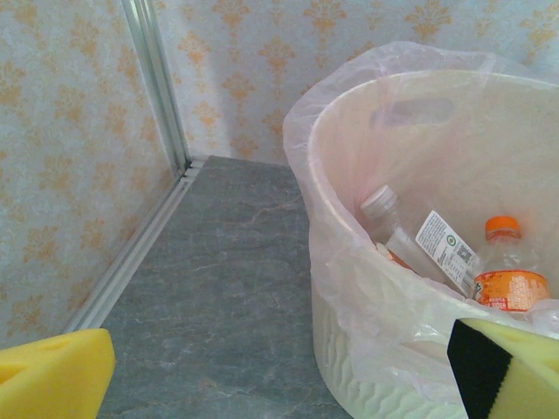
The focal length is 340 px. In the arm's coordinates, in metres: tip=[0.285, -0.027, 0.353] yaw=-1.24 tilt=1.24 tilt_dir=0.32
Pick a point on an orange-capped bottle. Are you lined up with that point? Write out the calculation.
Orange-capped bottle: at (507, 279)
Where the gripper would land if lowered straight down: below the image
Gap right in the image: about 0.209 m
Gap up in the image: about 0.135 m
Image right, in the arm's axes = (cos(yaw), sin(yaw)) = (cos(-1.24), sin(-1.24)) = (0.325, -0.946)
Image up, in the arm's axes = (-sin(yaw), cos(yaw)) = (0.946, 0.325)
Move = gap right * image right + gap up * image up = 0.209 * (0.325, -0.946) + 0.135 * (0.946, 0.325) = (0.196, -0.154) m
Goal = tip + move = (0.285, -0.027) + (0.196, -0.154) = (0.481, -0.181) m
Length of the move = sqrt(0.196^2 + (-0.154)^2) = 0.249 m
Lined up (within 0.02 m)? 0.249 >= 0.02, so no
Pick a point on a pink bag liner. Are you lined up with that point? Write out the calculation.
Pink bag liner: at (301, 131)
Where the gripper would land if lowered straight down: below the image
Gap right in the image: about 0.017 m
Gap up in the image: about 0.179 m
Image right, in the arm's axes = (cos(yaw), sin(yaw)) = (cos(-1.24), sin(-1.24)) = (0.325, -0.946)
Image up, in the arm's axes = (-sin(yaw), cos(yaw)) = (0.946, 0.325)
Move = gap right * image right + gap up * image up = 0.017 * (0.325, -0.946) + 0.179 * (0.946, 0.325) = (0.175, 0.042) m
Goal = tip + move = (0.285, -0.027) + (0.175, 0.042) = (0.460, 0.015) m
Length of the move = sqrt(0.175^2 + 0.042^2) = 0.180 m
Lined up (within 0.02 m)? 0.180 >= 0.02, so no
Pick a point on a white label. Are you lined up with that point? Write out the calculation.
White label: at (448, 250)
Where the gripper would land if lowered straight down: below the image
Gap right in the image: about 0.179 m
Gap up in the image: about 0.185 m
Image right, in the arm's axes = (cos(yaw), sin(yaw)) = (cos(-1.24), sin(-1.24)) = (0.325, -0.946)
Image up, in the arm's axes = (-sin(yaw), cos(yaw)) = (0.946, 0.325)
Move = gap right * image right + gap up * image up = 0.179 * (0.325, -0.946) + 0.185 * (0.946, 0.325) = (0.233, -0.109) m
Goal = tip + move = (0.285, -0.027) + (0.233, -0.109) = (0.518, -0.136) m
Length of the move = sqrt(0.233^2 + (-0.109)^2) = 0.257 m
Lined up (within 0.02 m)? 0.257 >= 0.02, so no
